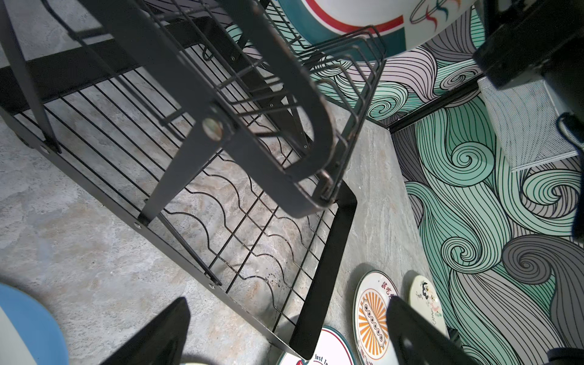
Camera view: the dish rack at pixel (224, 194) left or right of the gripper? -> left
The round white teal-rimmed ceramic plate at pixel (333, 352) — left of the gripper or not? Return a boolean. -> false
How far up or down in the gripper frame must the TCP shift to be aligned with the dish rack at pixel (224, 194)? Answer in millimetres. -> down: 61 mm
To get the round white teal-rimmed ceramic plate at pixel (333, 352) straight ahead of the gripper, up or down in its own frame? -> down
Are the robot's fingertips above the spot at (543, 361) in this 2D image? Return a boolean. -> true
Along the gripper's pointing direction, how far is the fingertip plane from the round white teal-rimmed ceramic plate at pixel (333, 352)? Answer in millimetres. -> 128 mm
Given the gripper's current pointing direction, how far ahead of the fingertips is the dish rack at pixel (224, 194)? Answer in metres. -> 0.207 m
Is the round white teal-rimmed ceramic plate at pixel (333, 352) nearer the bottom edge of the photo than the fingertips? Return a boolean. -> true
